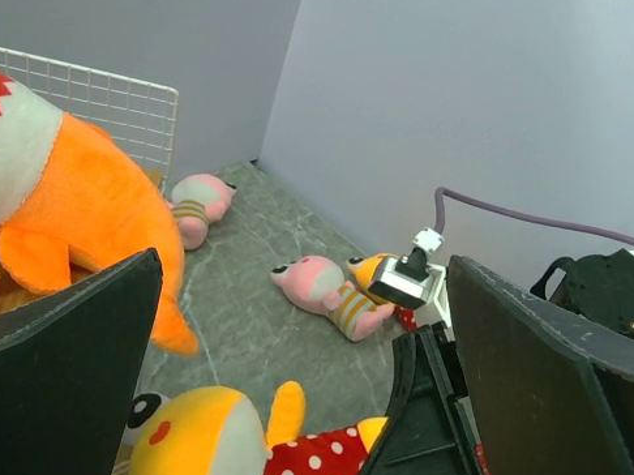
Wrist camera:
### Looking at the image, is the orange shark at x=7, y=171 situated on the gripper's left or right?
Left

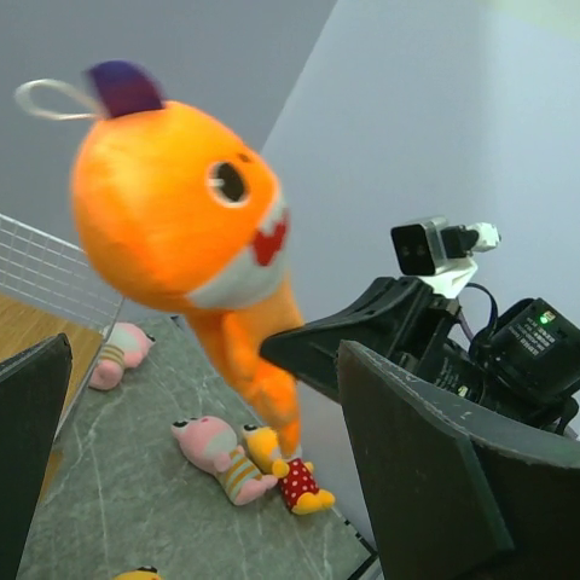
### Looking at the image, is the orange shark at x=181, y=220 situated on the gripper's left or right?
Left

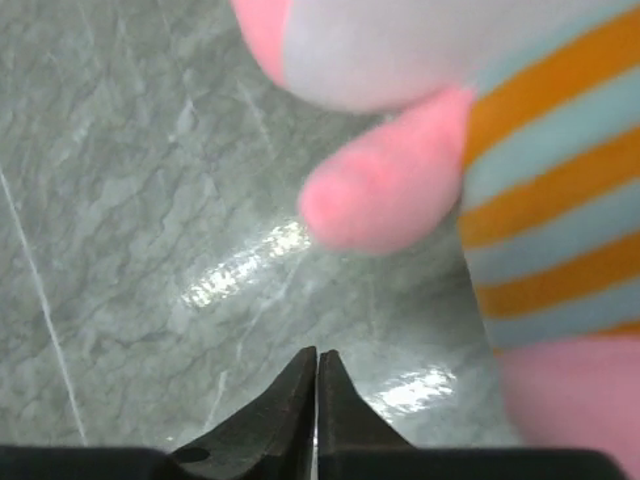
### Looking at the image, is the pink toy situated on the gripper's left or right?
Right

